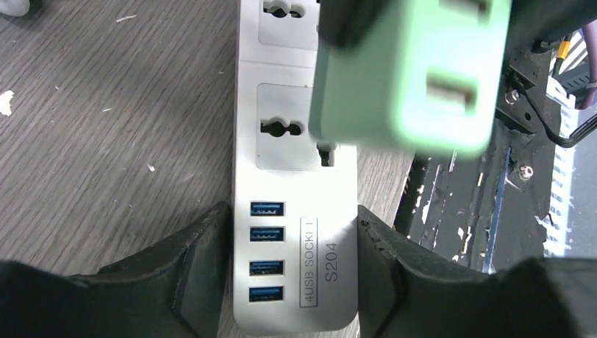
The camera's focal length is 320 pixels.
(1) From where this photo was taken, how far away is the spot at (142,245), in inches? Roughly is fine. Format: JSON
Solution: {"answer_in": 5}
(2) From where this photo was taken, how far away is the black mounting plate at (490,208), in inches? Roughly is fine. Format: JSON
Solution: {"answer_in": 8}
(3) From where this photo was taken, how far away is the spot at (583,89), in inches? Roughly is fine. Format: JSON
Solution: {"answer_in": 11}
(4) From where this photo was taken, how far away is the white power strip at (294,238), in inches? Roughly is fine. Format: JSON
Solution: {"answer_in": 5}
(5) From where this photo was taken, how far away is the spot at (90,57), in inches? Roughly is fine. Format: JSON
Solution: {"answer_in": 6}
(6) From where this photo was taken, how far away is the spot at (377,185), in inches? Roughly is fine. Format: JSON
Solution: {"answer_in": 7}
(7) Is the spot at (372,69) or the spot at (34,186) the nearer one? Format: JSON
Solution: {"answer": "spot at (372,69)"}
(8) From the camera's point of view, is the spot at (428,262) more than 1.4 inches away? Format: JSON
Solution: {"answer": true}
